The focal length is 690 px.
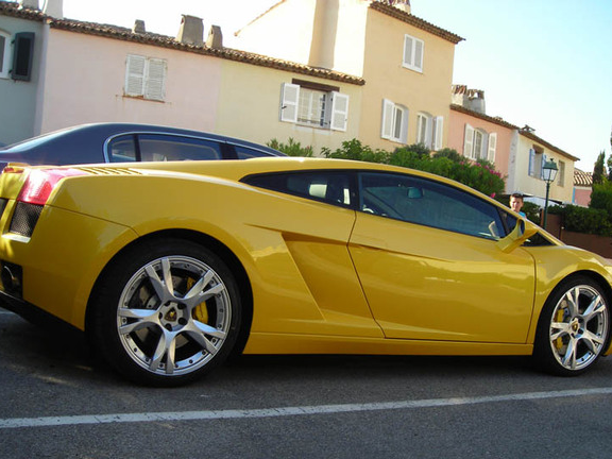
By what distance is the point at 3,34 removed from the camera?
21.8 m

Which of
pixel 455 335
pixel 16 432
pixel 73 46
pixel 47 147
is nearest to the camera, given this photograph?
pixel 16 432

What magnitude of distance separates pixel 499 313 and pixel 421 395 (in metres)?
0.88

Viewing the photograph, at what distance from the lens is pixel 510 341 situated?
468 cm

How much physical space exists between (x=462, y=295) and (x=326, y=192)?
43.7 inches

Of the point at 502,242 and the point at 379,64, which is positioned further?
the point at 379,64

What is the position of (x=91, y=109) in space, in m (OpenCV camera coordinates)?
(-6.64, -3.71, 21.61)

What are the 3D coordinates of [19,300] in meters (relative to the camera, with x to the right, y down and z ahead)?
(-1.45, 0.36, 3.54)

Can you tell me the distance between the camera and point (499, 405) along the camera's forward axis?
4038 mm

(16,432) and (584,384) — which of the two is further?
(584,384)

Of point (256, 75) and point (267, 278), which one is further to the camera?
point (256, 75)

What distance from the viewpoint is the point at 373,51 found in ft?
88.7

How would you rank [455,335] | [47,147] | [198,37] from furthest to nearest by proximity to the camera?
[198,37]
[47,147]
[455,335]

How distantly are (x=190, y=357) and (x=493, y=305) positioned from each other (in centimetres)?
204

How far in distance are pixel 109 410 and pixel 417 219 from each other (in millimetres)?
2207

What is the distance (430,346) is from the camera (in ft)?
14.3

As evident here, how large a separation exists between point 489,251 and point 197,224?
2.04m

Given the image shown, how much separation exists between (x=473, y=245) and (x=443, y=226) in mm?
242

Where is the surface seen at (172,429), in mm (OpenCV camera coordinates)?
(-581, 873, 3031)

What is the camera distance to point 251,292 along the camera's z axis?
3.77 metres

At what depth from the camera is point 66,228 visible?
11.3 ft

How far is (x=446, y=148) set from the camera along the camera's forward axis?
28.5 metres

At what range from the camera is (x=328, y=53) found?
1143 inches
